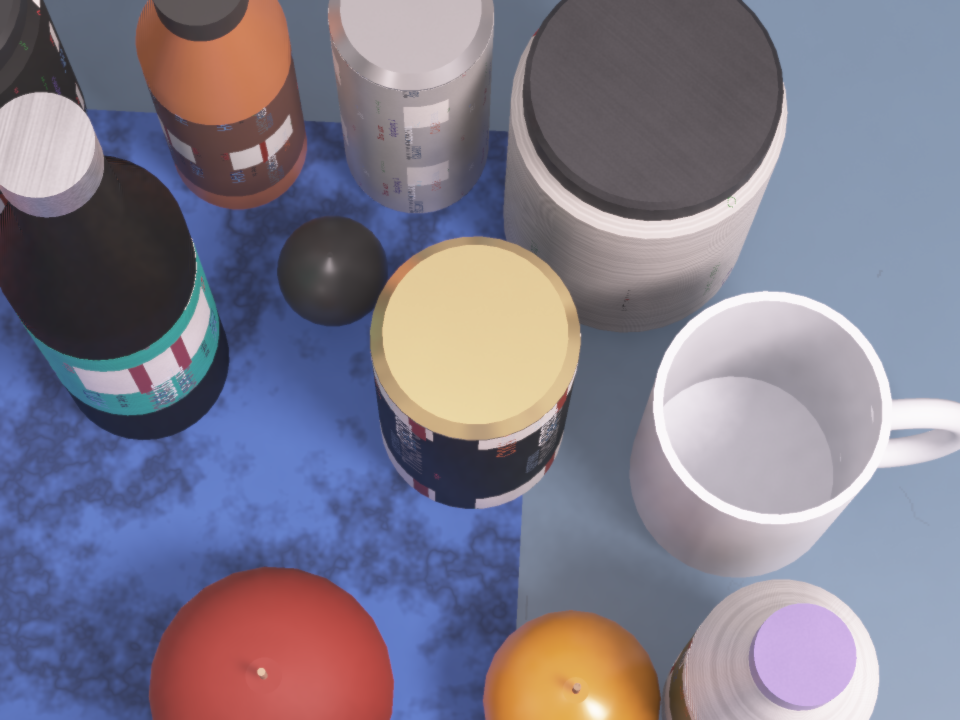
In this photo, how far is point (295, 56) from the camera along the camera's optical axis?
0.89m

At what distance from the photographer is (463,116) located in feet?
2.58

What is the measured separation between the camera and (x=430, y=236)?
87.1 cm

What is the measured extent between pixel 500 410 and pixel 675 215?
0.08 meters

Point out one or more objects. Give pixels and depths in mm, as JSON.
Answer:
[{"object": "can", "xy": [414, 97], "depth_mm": 753}, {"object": "jar", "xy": [642, 151], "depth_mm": 733}]

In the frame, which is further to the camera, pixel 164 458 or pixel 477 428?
pixel 164 458

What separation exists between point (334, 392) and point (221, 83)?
0.463 feet

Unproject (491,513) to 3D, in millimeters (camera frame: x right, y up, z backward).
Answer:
(4, -55, -846)

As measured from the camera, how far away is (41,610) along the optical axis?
835 mm

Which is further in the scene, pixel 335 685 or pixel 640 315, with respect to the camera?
pixel 640 315

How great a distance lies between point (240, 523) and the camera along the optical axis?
84.4 cm

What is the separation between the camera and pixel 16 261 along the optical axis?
2.292 ft

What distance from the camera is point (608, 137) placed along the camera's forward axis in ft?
2.41

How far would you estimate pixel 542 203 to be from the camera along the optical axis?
76.3cm

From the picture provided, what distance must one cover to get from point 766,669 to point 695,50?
19.6 cm

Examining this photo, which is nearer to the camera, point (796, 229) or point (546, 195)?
point (546, 195)

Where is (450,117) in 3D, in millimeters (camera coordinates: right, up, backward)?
(-10, 80, -780)

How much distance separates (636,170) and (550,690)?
175 millimetres
